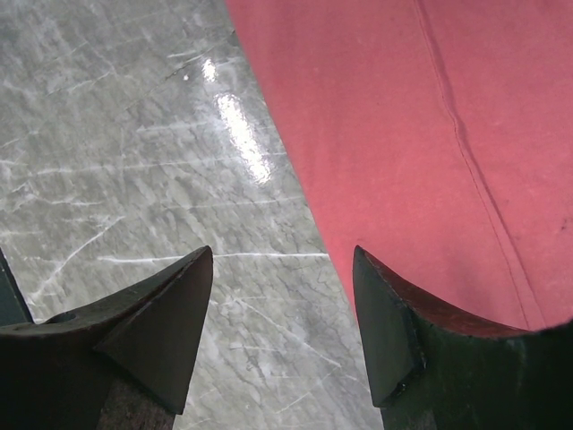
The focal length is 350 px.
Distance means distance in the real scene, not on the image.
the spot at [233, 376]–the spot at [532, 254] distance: 23.4 cm
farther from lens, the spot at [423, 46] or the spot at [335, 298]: The spot at [335, 298]
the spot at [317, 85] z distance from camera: 24.0 cm
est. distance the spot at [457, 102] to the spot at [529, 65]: 4.4 cm
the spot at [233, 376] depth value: 28.4 cm
